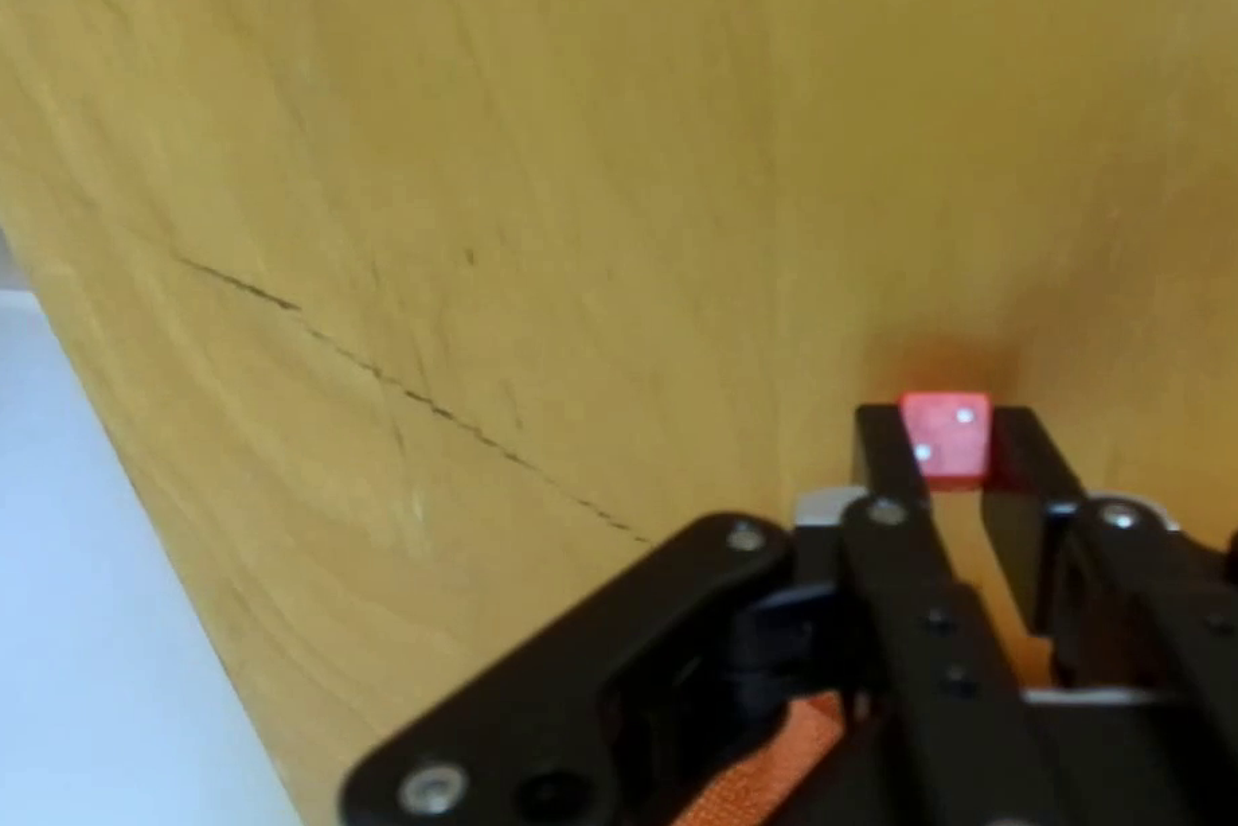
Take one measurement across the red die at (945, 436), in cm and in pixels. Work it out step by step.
Physical size ≈ 1.7 cm
Endpoints: (945, 392), (945, 491)
Size in pixels = 491 - 392 = 99 px
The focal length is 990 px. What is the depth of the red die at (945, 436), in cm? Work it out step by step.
Distance from the camera = focal length * physical size / size in pixels = 990 * 1.7 / 99 = 17.0 cm
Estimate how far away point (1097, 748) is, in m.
0.09
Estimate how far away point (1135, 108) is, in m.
0.15
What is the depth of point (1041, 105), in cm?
14.9
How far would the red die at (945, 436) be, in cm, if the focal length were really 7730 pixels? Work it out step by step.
Distance from the camera = focal length * physical size / size in pixels = 7730 * 1.7 / 99 = 132.7 cm
